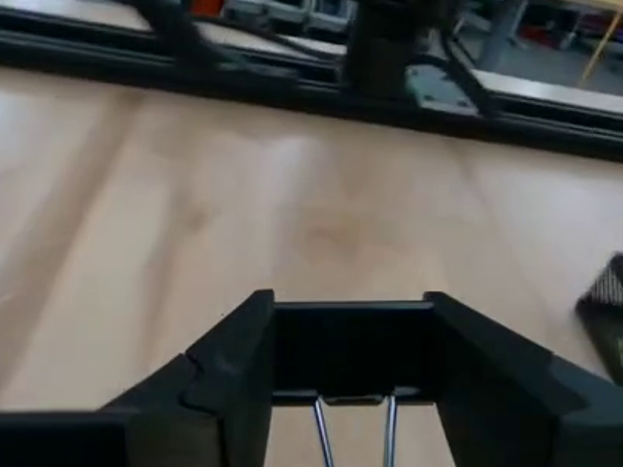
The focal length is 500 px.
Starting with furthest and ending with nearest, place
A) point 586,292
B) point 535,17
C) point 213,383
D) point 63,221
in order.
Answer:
point 535,17, point 586,292, point 63,221, point 213,383

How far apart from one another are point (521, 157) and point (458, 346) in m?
0.363

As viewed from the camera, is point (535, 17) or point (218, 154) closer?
point (218, 154)

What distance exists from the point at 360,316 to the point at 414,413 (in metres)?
0.122

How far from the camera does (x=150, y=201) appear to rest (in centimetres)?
26.9

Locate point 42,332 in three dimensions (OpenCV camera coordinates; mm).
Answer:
(-106, 39, 193)

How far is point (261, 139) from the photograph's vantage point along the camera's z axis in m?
0.347

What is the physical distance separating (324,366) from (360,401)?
1.1cm

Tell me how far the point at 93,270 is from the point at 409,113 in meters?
0.275

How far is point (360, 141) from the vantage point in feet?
1.230

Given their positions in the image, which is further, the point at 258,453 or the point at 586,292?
the point at 586,292

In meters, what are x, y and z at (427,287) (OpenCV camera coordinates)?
(0.060, 0.028, 0.262)

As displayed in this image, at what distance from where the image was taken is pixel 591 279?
296 millimetres

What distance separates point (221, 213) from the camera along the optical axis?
0.274 m

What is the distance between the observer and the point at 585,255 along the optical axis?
31.6 cm

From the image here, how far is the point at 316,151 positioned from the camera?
0.349m

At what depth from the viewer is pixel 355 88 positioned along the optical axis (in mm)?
399

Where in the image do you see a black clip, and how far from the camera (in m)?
(353, 361), 0.099 m
